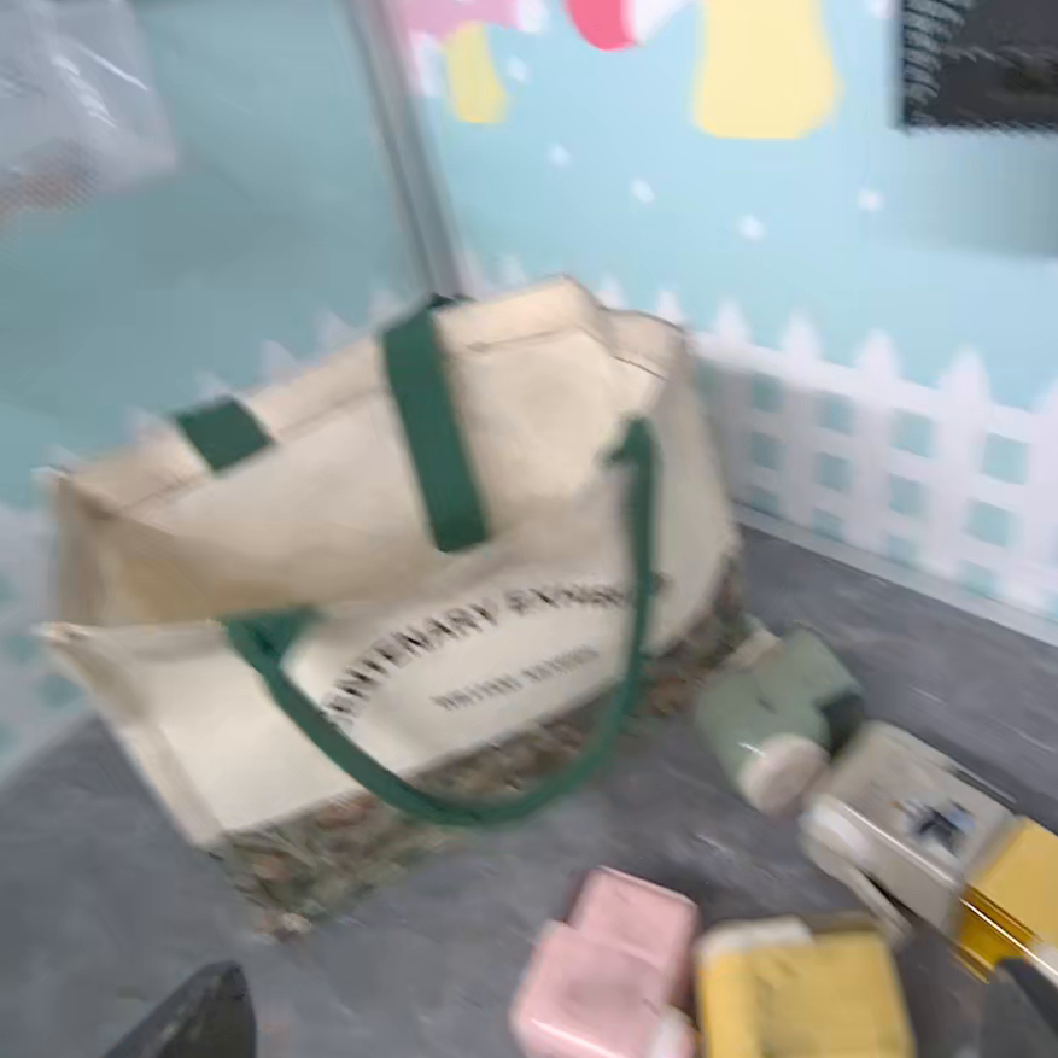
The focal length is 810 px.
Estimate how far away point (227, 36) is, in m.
0.613
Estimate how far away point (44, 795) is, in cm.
57.8
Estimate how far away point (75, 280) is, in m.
0.589
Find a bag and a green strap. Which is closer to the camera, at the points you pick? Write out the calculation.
Bag: pixel (401, 550), depth ≈ 53.5 cm
Green strap: pixel (264, 631), depth ≈ 33.2 cm
Depths: 33.2 < 53.5
Closer to the camera: green strap
